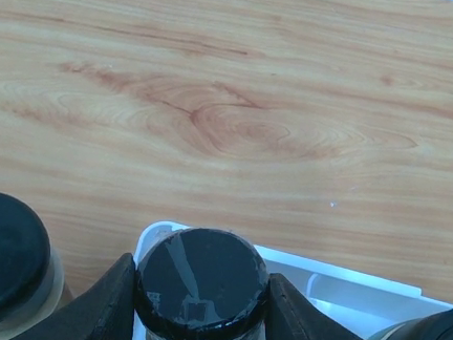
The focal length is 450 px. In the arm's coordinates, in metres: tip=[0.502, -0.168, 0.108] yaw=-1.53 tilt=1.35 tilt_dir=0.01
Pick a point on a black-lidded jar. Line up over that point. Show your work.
Black-lidded jar: pixel (202, 279)
Where the gripper would land: (213, 280)
Offset right in the image ≈ -0.005 m
Offset up in the image ≈ -0.007 m
Image right, in the arm's axes = (cos(yaw), sin(yaw)) = (cos(-1.53), sin(-1.53)) = (0.041, -0.999)
Image up, in the arm's axes = (-sin(yaw), cos(yaw)) = (0.999, 0.041)
Move = offset right × image right + offset up × image up = -0.005 × (0.041, -0.999) + (-0.007) × (0.999, 0.041) = (-0.007, 0.005) m
Target = tip + move = (0.502, -0.168) + (-0.007, 0.005) = (0.495, -0.163) m
Distance to move = √((-0.007)² + 0.005²) = 0.009 m
Lined up before the move (within 0.02 m)? 0.009 < 0.02, so yes
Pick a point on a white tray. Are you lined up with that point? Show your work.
White tray: pixel (363, 300)
Where the gripper would land: (213, 280)
Offset right in the image ≈ 0.087 m
Offset up in the image ≈ 0.020 m, ignoring height (the point only appears below the landing spot because of the viewpoint)
Image right, in the arm's axes = (cos(yaw), sin(yaw)) = (cos(-1.53), sin(-1.53)) = (0.041, -0.999)
Image up, in the arm's axes = (-sin(yaw), cos(yaw)) = (0.999, 0.041)
Move = offset right × image right + offset up × image up = 0.087 × (0.041, -0.999) + 0.020 × (0.999, 0.041) = (0.024, -0.086) m
Target = tip + move = (0.502, -0.168) + (0.024, -0.086) = (0.526, -0.254) m
Distance to move = √(0.024² + (-0.086)²) = 0.089 m
Lined up (within 0.02 m)? 0.089 ≥ 0.02, so no
